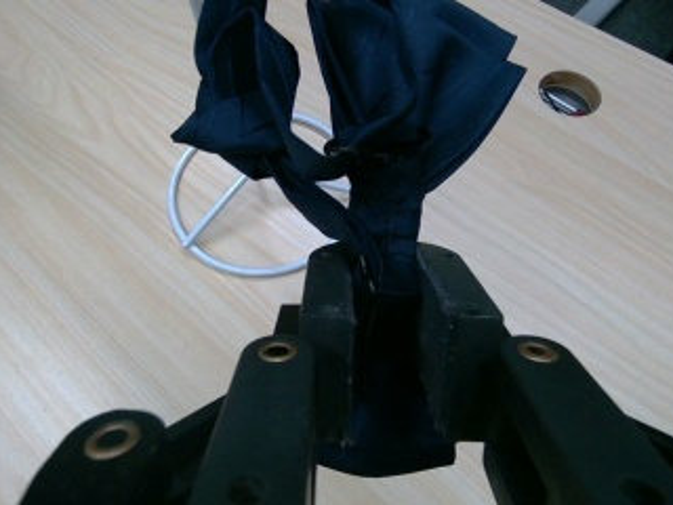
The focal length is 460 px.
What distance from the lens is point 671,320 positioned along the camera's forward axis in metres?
0.285

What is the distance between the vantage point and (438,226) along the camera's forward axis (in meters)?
0.317

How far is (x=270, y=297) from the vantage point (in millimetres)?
296

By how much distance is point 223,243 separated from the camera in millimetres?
314

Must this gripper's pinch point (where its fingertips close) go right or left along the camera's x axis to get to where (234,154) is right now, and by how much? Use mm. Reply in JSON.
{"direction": "left", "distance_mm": 33}

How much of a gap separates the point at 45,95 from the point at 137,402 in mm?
272

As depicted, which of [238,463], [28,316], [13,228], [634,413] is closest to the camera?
[238,463]

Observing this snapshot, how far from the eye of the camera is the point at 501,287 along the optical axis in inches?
11.67

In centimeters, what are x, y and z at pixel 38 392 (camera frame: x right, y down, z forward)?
(-17.7, 8.3, 27.2)

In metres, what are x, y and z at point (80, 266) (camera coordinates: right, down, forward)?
(-0.172, 0.009, 0.308)

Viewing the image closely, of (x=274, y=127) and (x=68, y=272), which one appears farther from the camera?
(x=68, y=272)

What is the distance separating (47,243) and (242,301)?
14.7cm

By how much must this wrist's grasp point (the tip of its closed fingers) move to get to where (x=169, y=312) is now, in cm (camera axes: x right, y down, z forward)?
(-11.6, 3.2, 18.0)

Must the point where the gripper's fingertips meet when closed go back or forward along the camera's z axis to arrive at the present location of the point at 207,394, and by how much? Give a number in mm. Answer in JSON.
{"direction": "forward", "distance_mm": 157}

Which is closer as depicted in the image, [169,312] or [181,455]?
[181,455]

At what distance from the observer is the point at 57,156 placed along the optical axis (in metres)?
0.348

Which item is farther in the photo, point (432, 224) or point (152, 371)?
point (432, 224)

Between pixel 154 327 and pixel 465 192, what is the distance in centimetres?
23.0

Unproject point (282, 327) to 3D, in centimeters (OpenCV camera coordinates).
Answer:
(-1.0, 1.4, 8.5)

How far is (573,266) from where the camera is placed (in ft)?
0.992

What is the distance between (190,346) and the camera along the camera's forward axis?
283 millimetres

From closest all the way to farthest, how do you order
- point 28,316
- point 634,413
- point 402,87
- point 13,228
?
point 402,87 < point 634,413 < point 28,316 < point 13,228

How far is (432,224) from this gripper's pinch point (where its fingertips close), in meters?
0.215

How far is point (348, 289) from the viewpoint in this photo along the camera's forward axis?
8.4 cm

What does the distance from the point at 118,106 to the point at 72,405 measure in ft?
0.760

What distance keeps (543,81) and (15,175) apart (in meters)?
0.423

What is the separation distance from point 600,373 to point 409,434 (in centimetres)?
23.6
